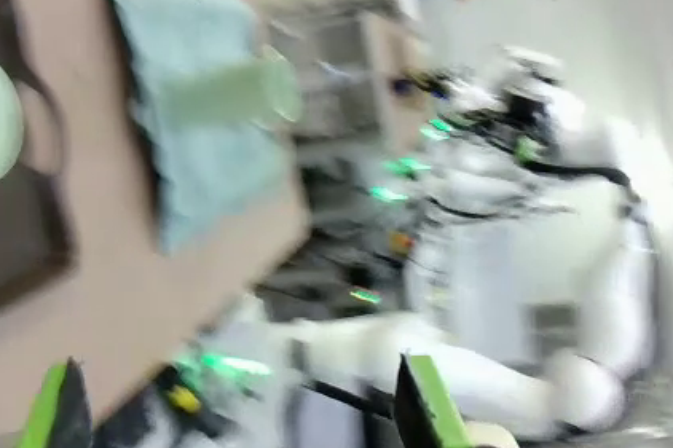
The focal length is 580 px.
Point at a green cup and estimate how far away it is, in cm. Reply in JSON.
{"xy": [255, 90], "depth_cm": 69.4}
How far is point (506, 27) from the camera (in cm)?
455.1
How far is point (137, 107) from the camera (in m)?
0.683
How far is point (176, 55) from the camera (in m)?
0.794
